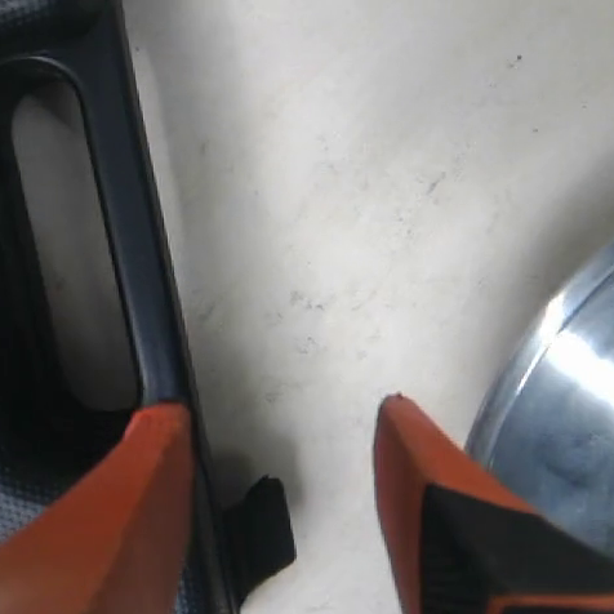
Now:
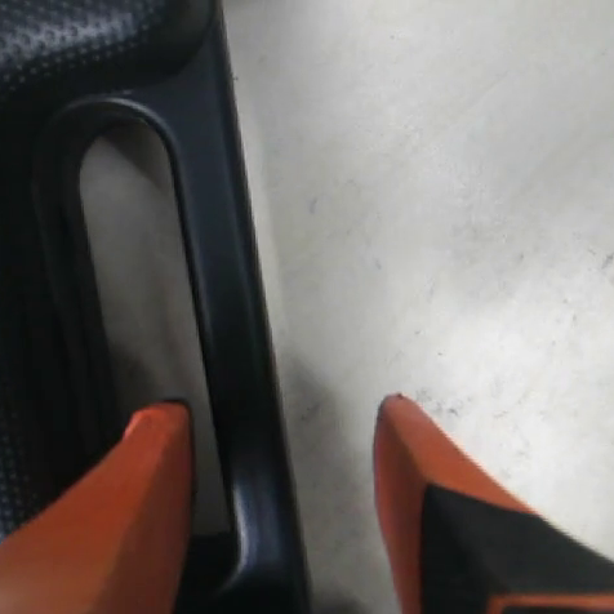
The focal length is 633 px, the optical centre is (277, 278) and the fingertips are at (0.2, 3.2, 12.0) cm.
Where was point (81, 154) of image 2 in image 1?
[10, 104]
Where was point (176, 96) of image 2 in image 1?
[83, 56]
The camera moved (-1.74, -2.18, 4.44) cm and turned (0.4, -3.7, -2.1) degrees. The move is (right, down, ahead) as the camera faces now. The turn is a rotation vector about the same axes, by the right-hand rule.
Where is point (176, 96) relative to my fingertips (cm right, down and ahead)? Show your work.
In image 1: (83, 56)
Lens distortion: small
Without the rotation = (83, 56) rotated by (-0.4, 3.7, 2.1) degrees = (135, 59)
Parallax in x = 135 - 176 = -41 px
Pixels from centre = 135 - 277 = -142 px
Depth = (focal length * move right - pixels from centre * move ahead) / parallax = (633 * (-1.74) - (-142) * 4.44) / (-41) = (-1101.42 - (-630.48)) / (-41) = -470.94 / (-41) = 11.5 cm
Right of the camera = (x - centre x) * depth / focal length = (176 - 277) * 11.5 / 633 = -1.8 cm
Down from the camera = (y - centre y) * depth / focal length = (96 - 278) * 11.5 / 633 = -3.3 cm
From the fingertips = (right, down, depth) - fingertips = (-1.8, -3.3, 11.5) - (0.2, 3.2, 12.0) = (-2.0, -6.5, -0.5) cm
Between the fingers? no
